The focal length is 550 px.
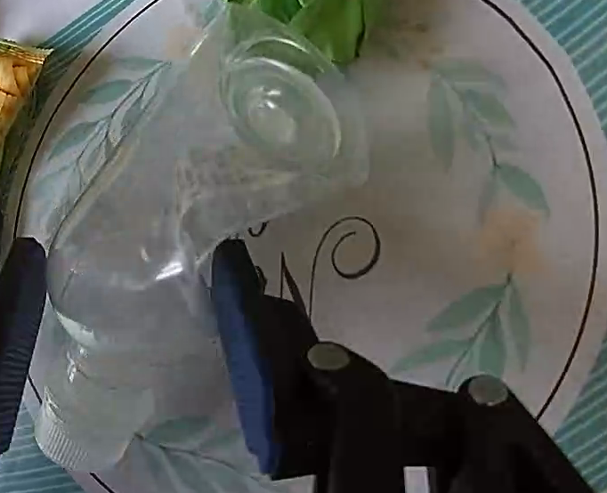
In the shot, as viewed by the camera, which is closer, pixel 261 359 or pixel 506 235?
pixel 261 359

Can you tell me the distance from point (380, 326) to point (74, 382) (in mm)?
78

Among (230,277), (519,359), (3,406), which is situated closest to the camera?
(3,406)

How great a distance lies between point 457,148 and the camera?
0.480 feet

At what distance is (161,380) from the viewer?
139 mm

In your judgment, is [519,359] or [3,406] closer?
[3,406]

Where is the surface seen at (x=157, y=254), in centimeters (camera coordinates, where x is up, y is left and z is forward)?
(-0.2, 3.0, 11.2)

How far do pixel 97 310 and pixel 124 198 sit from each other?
25 mm

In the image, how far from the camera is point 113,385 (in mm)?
129

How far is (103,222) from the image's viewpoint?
0.366ft

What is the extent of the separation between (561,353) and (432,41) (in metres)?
0.094

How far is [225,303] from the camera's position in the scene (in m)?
0.108

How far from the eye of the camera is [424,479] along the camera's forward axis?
0.133m

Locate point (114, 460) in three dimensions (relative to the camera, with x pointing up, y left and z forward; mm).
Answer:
(-62, 47, 140)

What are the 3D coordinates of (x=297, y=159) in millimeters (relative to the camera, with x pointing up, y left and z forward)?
(18, 1, 115)

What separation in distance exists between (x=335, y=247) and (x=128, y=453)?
3.45 inches

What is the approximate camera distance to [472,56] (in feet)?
0.485

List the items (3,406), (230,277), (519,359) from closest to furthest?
(3,406), (230,277), (519,359)

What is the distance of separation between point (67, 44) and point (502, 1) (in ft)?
0.532

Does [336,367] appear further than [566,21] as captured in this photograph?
No

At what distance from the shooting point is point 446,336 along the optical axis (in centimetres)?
14.1

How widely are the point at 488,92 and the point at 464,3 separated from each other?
0.029 metres

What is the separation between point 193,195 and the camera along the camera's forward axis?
11.1 cm
